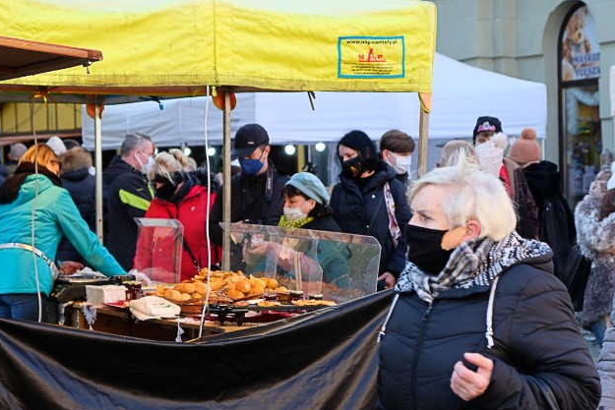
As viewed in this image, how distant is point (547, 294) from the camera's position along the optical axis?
10.7 ft

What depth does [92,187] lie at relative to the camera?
37.4 ft

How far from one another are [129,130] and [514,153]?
687 cm

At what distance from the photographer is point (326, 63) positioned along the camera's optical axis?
6.98m

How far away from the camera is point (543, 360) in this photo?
3.21m

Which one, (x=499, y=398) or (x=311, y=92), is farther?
(x=311, y=92)

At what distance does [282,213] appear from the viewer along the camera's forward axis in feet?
26.2

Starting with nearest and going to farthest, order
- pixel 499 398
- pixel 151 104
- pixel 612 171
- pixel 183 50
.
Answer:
1. pixel 499 398
2. pixel 183 50
3. pixel 612 171
4. pixel 151 104

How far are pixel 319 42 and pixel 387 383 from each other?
386 cm

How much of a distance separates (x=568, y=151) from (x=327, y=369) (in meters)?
14.5

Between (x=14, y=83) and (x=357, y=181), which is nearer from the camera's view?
(x=14, y=83)

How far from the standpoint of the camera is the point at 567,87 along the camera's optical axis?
20.1m

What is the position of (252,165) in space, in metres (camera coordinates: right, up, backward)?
(-0.39, 0.28, -8.40)

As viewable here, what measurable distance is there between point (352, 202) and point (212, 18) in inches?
79.9

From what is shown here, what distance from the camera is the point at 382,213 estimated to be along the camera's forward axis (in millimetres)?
7987

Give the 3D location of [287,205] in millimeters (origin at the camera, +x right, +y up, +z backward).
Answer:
(-128, -6, -7687)

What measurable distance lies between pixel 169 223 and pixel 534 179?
3.13m

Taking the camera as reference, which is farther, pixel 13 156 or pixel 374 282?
pixel 13 156

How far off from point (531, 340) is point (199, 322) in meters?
3.51

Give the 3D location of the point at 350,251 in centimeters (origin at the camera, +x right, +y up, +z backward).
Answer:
(25, -27, -679)

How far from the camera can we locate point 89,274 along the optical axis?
8.27 meters

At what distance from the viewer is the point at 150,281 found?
8.31 m

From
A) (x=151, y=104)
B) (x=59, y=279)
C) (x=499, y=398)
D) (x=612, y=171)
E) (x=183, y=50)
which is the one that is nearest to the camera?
(x=499, y=398)
